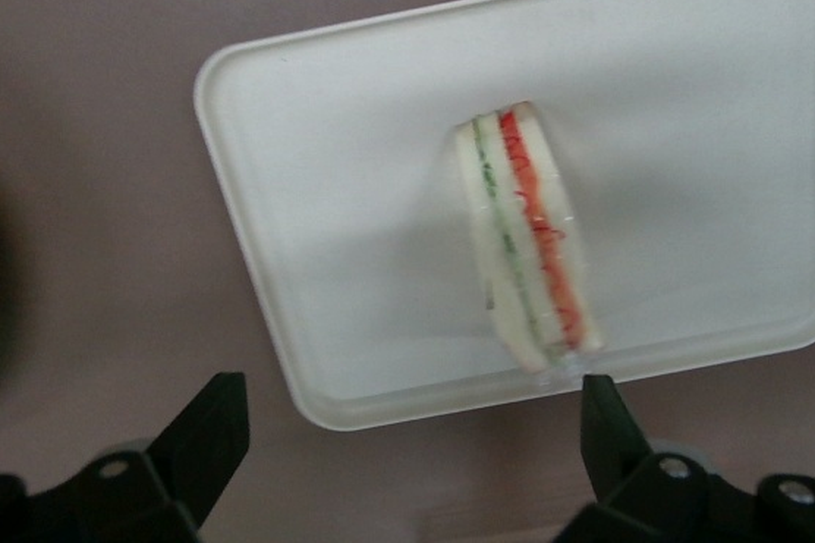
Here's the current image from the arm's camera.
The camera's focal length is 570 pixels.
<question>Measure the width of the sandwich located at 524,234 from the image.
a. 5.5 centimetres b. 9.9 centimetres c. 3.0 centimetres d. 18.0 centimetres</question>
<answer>a.</answer>
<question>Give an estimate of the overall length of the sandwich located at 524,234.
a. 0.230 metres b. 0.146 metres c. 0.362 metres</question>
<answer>b.</answer>
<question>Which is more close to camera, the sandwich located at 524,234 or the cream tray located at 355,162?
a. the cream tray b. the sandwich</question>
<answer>b.</answer>
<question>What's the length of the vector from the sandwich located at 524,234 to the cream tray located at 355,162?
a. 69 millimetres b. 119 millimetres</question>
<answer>b.</answer>
